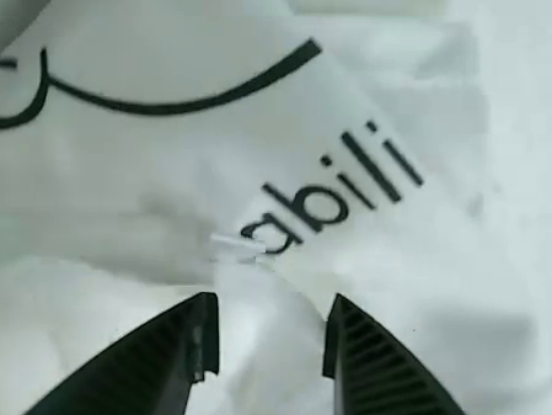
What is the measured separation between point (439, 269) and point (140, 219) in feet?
0.29

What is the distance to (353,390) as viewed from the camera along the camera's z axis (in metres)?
0.10

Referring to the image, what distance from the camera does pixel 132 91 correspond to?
144 millimetres

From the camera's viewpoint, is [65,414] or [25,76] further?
[25,76]

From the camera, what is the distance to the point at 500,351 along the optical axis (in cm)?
18.1

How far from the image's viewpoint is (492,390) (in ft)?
0.61

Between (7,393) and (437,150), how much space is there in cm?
15.5

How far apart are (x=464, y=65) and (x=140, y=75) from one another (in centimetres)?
8.5

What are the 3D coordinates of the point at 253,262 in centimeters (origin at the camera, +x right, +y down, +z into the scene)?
(-0.6, 1.6, 16.1)

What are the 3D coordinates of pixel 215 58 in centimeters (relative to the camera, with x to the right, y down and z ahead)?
(-1.5, -3.8, 14.3)

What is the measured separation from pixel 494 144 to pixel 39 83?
0.406 feet

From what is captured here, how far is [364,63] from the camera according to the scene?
0.15 metres

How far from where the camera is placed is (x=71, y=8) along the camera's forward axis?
5.43 inches

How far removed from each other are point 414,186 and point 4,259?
122 mm

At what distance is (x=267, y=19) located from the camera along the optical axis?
14.2 cm

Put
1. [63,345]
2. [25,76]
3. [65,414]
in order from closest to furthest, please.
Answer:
[65,414]
[25,76]
[63,345]

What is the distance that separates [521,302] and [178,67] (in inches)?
4.91

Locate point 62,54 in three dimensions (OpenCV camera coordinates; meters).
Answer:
(-0.055, -0.039, 0.141)

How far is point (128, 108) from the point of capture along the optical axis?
145 millimetres

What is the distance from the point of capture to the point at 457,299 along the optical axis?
6.82 inches

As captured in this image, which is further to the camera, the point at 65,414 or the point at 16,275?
the point at 16,275

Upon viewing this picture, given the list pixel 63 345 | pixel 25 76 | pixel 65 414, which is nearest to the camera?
pixel 65 414
